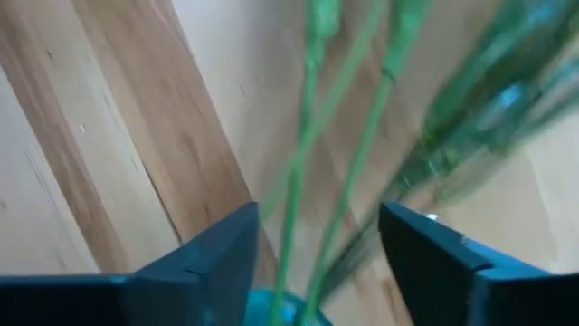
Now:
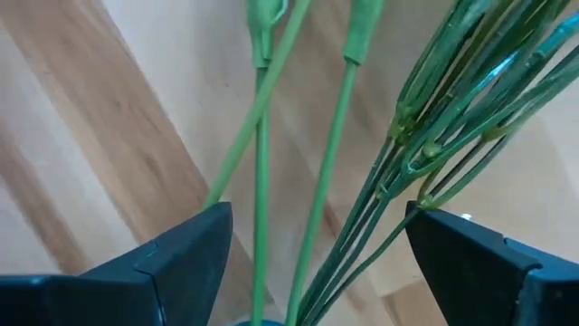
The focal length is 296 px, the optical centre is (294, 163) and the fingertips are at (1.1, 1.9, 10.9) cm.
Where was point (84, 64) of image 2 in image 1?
[142, 47]
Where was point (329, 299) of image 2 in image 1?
[340, 279]
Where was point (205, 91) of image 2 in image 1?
[252, 85]
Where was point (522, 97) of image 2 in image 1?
[526, 124]
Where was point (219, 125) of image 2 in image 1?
[259, 116]
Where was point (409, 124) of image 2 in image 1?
[435, 131]
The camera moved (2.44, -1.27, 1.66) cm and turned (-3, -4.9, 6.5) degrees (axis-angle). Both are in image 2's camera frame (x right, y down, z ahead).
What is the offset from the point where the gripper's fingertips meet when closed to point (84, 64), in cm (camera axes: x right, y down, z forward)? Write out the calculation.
Same point in image 1: (142, 47)
Lens distortion: small
Without the rotation = (142, 47) rotated by (3, 4.9, -6.5) degrees = (157, 50)
Disparity in x = 157 - 84 = 73 px
Pixels from centre = 157 - 294 = -137 px
Depth = (focal length * move right - pixels from centre * move ahead) / disparity = (296 * 2.44 - (-137) * 1.66) / 73 = (722.24 - (-227.42)) / 73 = 949.66 / 73 = 13.0 cm
Right of the camera: about -9.4 cm
Down from the camera: about -4.4 cm
From the fingertips = (right, down, depth) - fingertips = (-9.4, -4.4, 13.0) - (1.1, 1.9, 10.9) = (-10.5, -6.3, 2.1) cm
Between the fingers? no
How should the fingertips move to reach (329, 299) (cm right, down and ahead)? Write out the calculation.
Same point in image 1: (340, 279)
Lens distortion: small
Without the rotation = (340, 279) rotated by (3, 4.9, -6.5) degrees = (377, 256)
Disparity in x = 377 - 329 = 48 px
Pixels from centre = 377 - 294 = 83 px
Depth = (focal length * move right - pixels from centre * move ahead) / disparity = (296 * 2.44 - 83 * 1.66) / 48 = (722.24 - 137.78) / 48 = 584.46 / 48 = 12.2 cm
Right of the camera = (x - centre x) * depth / focal length = (329 - 294) * 12.2 / 296 = 1.4 cm
Down from the camera = (y - centre y) * depth / focal length = (299 - 163) * 12.2 / 296 = 5.6 cm
From the fingertips = (right, down, depth) - fingertips = (1.4, 5.6, 12.2) - (1.1, 1.9, 10.9) = (0.3, 3.7, 1.3) cm
Between the fingers? no
